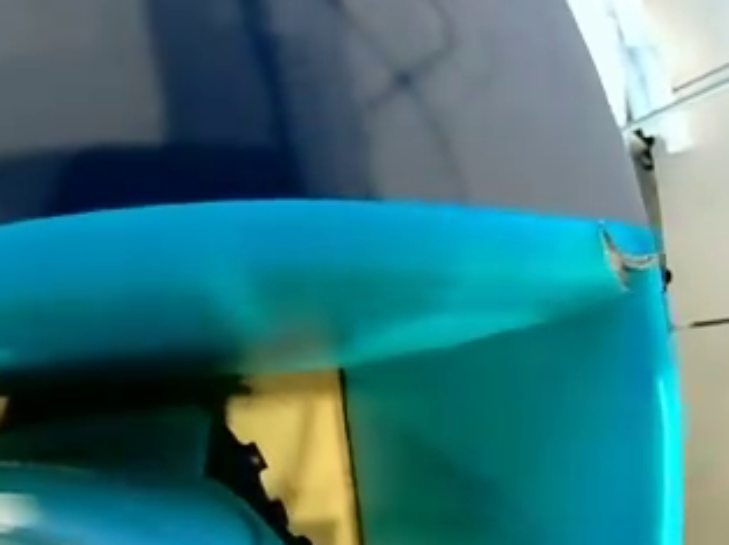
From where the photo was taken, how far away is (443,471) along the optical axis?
0.396 ft

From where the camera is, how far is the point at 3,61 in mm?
168

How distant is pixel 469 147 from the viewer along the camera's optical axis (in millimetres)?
247

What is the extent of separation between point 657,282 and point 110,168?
0.19 metres

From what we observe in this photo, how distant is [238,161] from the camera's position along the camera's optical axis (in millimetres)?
198

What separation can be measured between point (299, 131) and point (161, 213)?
0.584ft

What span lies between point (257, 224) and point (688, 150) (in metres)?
1.77

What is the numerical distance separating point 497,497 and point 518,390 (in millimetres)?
27

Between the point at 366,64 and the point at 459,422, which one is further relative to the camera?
the point at 366,64

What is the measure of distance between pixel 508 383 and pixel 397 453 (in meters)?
0.06

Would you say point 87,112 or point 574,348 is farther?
point 87,112

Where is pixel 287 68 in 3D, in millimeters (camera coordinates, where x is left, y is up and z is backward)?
(33, 98, -218)

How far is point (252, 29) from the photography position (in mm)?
218

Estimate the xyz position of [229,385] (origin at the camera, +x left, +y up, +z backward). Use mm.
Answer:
(49, -40, -170)

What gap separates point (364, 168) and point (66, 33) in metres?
0.16

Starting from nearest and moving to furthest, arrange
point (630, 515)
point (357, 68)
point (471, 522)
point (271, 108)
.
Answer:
point (630, 515) < point (471, 522) < point (271, 108) < point (357, 68)

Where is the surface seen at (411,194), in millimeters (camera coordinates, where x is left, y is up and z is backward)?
(-22, 36, -225)

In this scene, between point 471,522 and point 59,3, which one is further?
point 59,3

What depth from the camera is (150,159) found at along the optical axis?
184mm

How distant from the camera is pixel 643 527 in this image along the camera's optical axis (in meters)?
0.06

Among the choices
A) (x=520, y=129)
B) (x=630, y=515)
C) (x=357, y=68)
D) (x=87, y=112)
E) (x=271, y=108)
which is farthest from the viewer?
(x=520, y=129)

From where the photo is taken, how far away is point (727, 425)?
997 millimetres

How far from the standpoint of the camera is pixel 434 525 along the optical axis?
0.407ft
